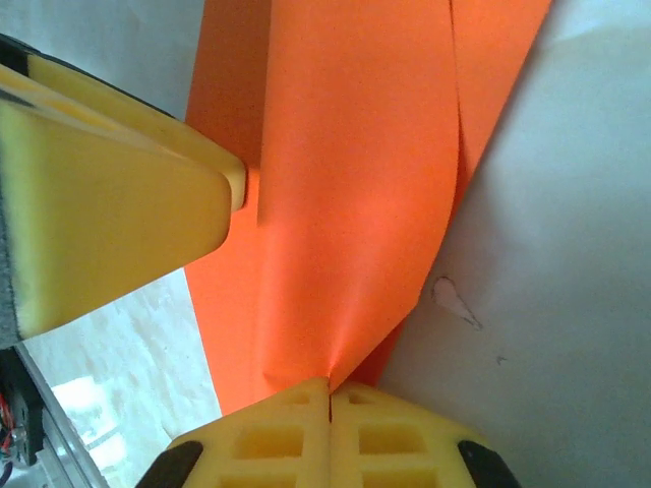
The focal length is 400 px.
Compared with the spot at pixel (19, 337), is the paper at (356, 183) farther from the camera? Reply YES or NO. YES
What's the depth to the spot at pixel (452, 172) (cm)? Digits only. 7.4
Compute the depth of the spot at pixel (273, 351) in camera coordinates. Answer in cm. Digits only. 10.3
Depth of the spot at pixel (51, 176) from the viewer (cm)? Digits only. 5.6
